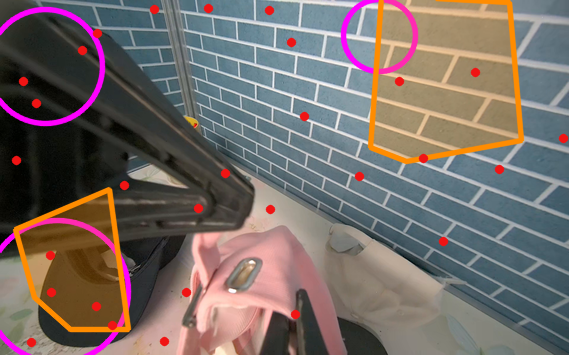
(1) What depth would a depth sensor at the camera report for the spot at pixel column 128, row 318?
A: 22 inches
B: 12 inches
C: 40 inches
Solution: B
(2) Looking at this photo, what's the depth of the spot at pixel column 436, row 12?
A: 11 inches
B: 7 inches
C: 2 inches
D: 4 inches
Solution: A
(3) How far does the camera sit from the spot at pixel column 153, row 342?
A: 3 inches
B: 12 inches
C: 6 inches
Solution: B
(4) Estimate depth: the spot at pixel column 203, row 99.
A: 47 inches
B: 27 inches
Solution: B
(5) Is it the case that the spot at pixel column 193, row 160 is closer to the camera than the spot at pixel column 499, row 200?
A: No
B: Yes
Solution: B
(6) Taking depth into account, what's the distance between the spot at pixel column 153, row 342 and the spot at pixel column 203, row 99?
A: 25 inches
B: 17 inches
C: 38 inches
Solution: A
